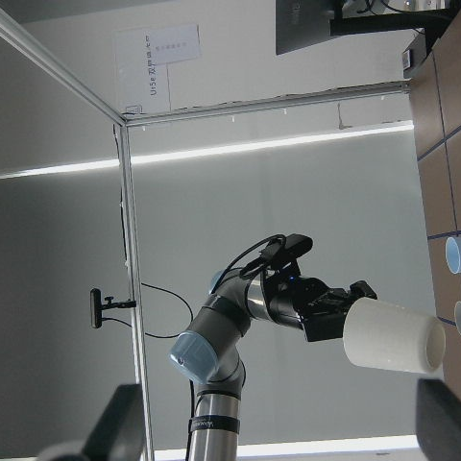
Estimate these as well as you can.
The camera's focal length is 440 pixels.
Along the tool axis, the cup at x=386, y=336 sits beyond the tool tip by 33 centimeters.
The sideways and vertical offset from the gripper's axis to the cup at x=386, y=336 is 15 centimeters to the right and 9 centimeters down.
